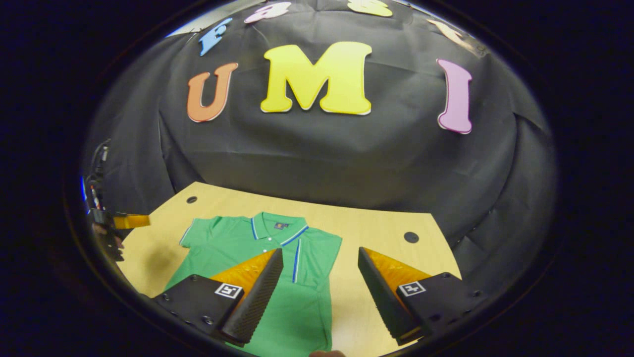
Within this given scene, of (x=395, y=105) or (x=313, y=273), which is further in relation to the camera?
(x=395, y=105)

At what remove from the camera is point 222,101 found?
17.14 inches

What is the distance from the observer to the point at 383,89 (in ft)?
1.125

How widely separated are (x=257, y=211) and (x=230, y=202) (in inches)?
5.43

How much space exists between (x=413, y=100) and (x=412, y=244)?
47.4 centimetres

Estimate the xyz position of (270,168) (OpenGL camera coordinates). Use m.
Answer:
(-0.164, 0.057, -0.536)

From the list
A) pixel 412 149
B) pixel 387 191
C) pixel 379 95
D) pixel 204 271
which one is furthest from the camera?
pixel 387 191

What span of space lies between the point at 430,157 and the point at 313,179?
0.402 m

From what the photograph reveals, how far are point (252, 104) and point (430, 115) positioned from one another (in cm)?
55.7

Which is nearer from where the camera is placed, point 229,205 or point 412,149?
point 412,149

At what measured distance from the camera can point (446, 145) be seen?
0.368 m

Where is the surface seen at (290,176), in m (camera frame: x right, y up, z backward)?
(-0.095, 0.025, -0.540)

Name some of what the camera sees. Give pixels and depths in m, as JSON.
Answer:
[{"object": "table", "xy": [376, 228], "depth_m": 0.456}]

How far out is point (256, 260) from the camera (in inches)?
4.40

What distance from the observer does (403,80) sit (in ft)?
1.025

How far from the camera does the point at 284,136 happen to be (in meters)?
0.468

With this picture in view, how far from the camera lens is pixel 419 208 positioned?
0.516 metres

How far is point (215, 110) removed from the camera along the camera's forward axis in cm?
45.2
